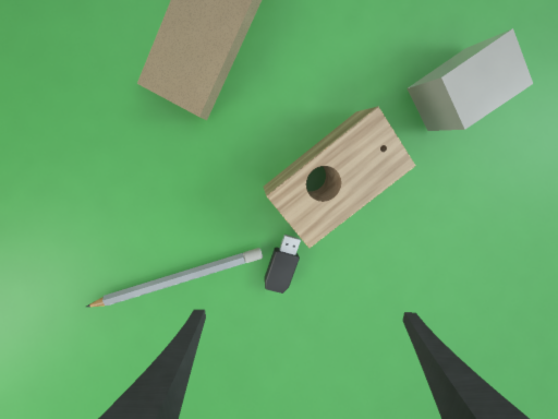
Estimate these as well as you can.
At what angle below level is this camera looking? 75°.
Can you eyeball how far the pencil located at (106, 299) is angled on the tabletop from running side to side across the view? 16°.
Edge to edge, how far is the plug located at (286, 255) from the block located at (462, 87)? 118 mm.
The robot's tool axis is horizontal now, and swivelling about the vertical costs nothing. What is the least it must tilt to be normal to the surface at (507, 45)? 90°.
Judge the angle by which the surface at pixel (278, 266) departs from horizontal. 1°.
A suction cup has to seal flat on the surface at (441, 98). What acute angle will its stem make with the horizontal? 0°.
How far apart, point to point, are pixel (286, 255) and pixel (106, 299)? 128 mm.
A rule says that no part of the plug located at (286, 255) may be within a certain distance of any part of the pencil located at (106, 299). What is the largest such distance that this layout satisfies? 6 mm.
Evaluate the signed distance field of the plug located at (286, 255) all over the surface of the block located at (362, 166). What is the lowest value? 4 mm.
